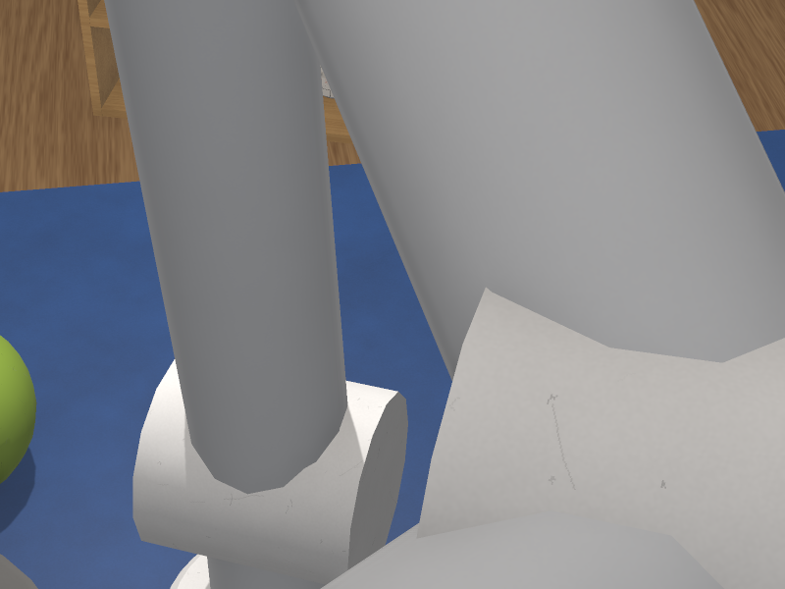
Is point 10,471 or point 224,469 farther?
point 10,471

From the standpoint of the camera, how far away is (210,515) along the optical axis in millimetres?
526

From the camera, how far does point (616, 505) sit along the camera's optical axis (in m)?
0.190

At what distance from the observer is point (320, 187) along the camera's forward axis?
0.445 meters

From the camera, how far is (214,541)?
1.745 ft

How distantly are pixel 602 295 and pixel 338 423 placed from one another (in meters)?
0.320

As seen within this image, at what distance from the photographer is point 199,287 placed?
1.484ft

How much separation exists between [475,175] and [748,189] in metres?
0.036

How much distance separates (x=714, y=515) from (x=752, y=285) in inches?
1.27

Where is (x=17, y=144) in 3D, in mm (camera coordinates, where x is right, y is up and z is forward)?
(-522, 208, 2243)

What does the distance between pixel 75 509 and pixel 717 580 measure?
529 mm

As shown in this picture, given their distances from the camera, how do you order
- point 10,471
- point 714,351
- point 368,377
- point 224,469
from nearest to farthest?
point 714,351, point 224,469, point 10,471, point 368,377

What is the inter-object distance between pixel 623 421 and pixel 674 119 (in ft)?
0.136

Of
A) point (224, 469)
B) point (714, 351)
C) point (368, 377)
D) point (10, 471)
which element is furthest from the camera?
point (368, 377)

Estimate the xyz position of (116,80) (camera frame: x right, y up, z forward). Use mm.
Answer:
(-401, 311, 2338)

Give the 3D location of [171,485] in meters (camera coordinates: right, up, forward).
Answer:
(-0.072, -0.062, 0.525)

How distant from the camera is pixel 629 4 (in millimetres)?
212

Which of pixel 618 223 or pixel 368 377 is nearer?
pixel 618 223

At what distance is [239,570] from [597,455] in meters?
0.375

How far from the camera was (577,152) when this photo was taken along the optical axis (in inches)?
8.08

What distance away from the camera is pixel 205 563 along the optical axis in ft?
2.022

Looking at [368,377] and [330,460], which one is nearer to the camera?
[330,460]

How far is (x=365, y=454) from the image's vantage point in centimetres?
51.5
